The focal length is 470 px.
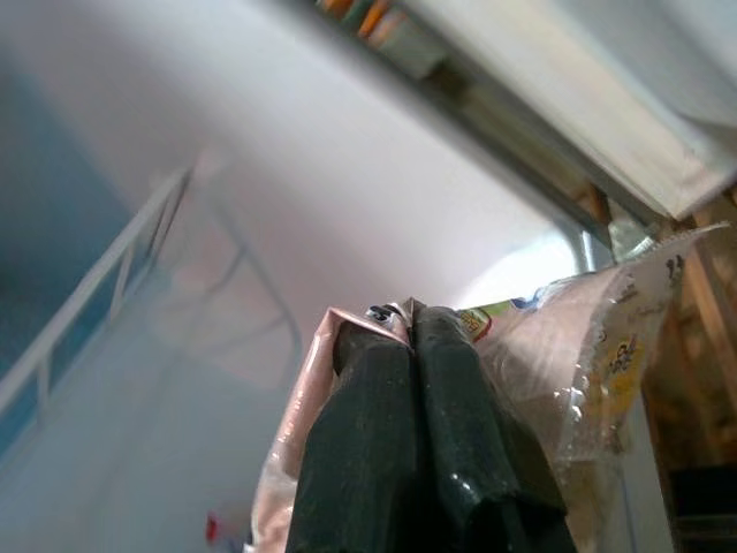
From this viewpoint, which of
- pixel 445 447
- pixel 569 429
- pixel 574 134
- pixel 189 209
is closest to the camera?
pixel 445 447

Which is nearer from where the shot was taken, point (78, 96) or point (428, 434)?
point (428, 434)

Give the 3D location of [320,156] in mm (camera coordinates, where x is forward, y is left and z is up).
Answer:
(223, 25, 58)

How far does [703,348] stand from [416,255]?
14.4 centimetres

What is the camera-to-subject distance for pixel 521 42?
0.533ft

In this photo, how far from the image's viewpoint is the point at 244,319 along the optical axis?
0.310 m

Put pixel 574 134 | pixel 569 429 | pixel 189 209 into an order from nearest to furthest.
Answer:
pixel 569 429 → pixel 574 134 → pixel 189 209

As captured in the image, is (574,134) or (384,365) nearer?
(384,365)

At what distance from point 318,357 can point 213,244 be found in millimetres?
209

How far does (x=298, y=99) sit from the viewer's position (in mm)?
203

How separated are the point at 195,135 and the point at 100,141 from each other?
54 millimetres

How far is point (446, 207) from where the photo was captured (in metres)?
0.232

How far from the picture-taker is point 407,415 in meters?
0.065

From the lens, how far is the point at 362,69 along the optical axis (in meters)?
0.189

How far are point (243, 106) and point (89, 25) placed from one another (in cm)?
6.8

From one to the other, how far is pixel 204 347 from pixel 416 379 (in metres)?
0.247

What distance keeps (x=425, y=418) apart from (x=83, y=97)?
0.234 meters

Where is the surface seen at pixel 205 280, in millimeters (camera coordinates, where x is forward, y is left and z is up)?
(297, 107, -2)

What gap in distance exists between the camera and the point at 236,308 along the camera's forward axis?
0.308 meters

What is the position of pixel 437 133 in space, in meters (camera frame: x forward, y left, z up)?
(0.203, -0.027, 0.062)

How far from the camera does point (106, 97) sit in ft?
0.712

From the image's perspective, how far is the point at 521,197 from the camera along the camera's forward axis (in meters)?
0.219

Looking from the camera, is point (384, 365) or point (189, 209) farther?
point (189, 209)
